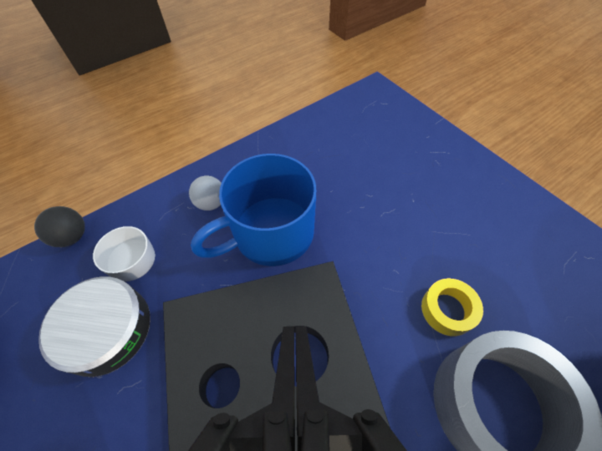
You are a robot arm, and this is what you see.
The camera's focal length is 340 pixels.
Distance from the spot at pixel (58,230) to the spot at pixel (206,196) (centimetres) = 15.1
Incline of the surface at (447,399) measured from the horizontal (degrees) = 90
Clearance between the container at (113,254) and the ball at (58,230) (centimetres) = 3.2
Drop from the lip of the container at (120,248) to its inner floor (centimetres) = 2.3
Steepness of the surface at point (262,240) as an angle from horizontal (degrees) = 89
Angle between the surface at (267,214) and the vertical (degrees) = 90
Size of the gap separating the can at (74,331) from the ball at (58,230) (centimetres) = 6.2
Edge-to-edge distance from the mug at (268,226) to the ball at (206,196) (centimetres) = 2.1
